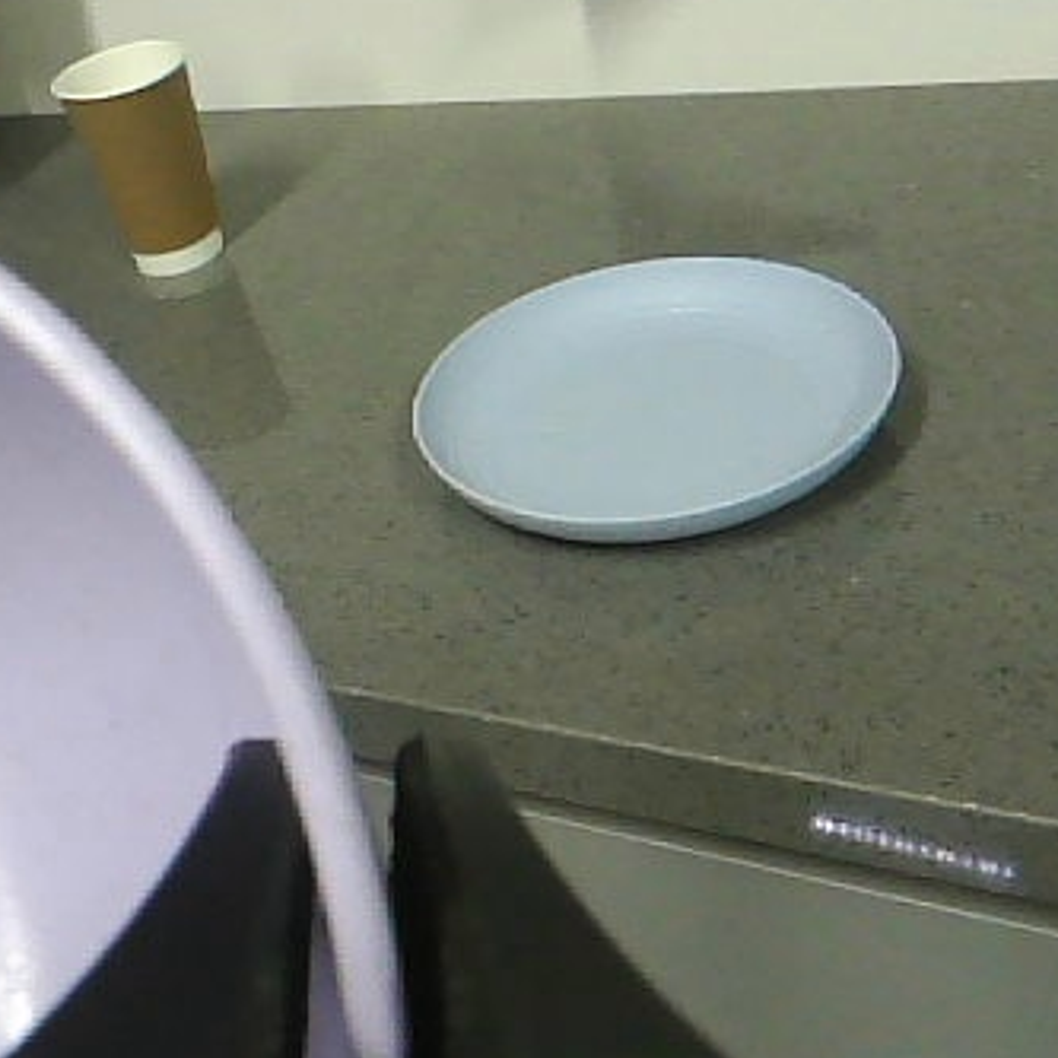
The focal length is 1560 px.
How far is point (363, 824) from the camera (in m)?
0.101
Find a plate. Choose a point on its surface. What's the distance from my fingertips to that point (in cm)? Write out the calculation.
Where the fingertips would meet: pixel (362, 851), depth ≈ 12.0 cm
Plate: pixel (668, 398), depth ≈ 76.5 cm
Ahead = object depth - fingertip depth = 76.5 - 12.0 = 64.5 cm
Right of the fingertips ≈ 15.0 cm
Down from the fingertips ≈ -6.1 cm
Straight-line distance = √(ahead² + right² + down²) = √(64.5² + 15.0² + (-6.1)²) = 66.5 cm
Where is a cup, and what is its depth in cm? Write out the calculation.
Location: (125, 96)
Edges: (108, 50), (210, 258)
Size in pixels = √((210 - 108)² + (258 - 50)²) = 232 px
True size ≈ 15.1 cm
Depth = focal length · true size / size in pixels = 1560 · 15.1 / 232 = 101.5 cm
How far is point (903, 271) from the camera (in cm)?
82.5
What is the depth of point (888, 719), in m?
0.572
